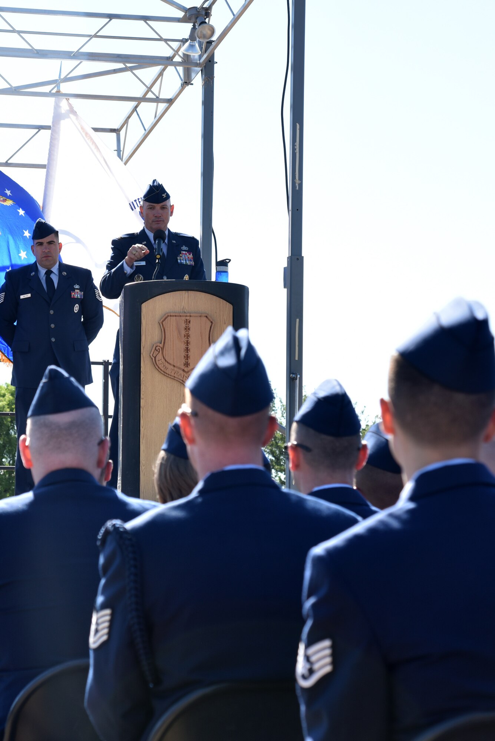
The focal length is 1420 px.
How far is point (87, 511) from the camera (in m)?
3.579
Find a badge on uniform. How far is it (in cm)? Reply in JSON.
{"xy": [313, 662], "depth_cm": 288.9}
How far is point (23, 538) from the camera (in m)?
3.505
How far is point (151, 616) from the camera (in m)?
3.148
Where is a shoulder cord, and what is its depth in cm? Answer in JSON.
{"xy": [133, 597], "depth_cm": 312.9}
